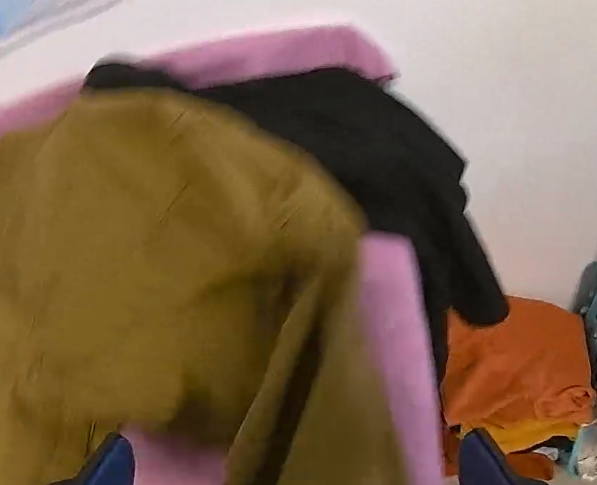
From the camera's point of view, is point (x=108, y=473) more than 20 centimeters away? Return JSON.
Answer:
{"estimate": false}
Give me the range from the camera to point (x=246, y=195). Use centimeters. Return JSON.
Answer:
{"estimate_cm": 20.5}
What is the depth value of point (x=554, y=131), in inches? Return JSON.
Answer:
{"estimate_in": 17.8}
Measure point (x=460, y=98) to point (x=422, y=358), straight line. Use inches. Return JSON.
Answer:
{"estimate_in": 13.4}
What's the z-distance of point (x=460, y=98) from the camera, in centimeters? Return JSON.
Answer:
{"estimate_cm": 43.8}
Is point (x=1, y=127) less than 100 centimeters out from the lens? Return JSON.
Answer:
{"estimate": true}
